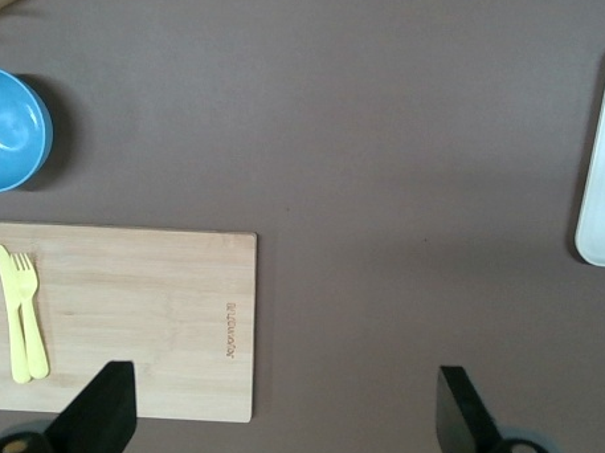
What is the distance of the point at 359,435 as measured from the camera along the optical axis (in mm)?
661

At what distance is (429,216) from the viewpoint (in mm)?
605

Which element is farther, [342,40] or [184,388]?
[184,388]

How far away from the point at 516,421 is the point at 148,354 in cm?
46.7

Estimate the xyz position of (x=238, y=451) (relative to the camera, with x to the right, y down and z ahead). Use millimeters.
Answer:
(-81, 286, 670)

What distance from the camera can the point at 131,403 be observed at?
0.15 metres

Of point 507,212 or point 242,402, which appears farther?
point 242,402

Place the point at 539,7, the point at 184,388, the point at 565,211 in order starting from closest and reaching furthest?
the point at 539,7 < the point at 565,211 < the point at 184,388

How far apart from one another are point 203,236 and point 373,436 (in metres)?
0.33

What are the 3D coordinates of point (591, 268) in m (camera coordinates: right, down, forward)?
(0.350, 0.051, 0.610)

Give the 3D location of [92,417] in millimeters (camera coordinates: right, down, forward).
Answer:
(-51, 46, 128)

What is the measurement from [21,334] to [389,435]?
46.9 cm

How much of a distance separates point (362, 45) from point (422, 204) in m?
0.20

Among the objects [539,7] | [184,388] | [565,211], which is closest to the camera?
[539,7]

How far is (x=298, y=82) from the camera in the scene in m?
0.58

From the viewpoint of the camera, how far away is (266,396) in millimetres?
654

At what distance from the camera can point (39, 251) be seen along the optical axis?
61.5cm

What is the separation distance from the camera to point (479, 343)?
24.90 inches

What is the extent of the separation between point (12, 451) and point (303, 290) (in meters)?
0.52

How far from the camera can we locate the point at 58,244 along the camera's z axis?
0.61 m

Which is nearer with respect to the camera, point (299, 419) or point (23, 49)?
point (23, 49)

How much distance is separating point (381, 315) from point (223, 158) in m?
0.27

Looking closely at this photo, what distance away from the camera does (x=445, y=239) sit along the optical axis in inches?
23.99
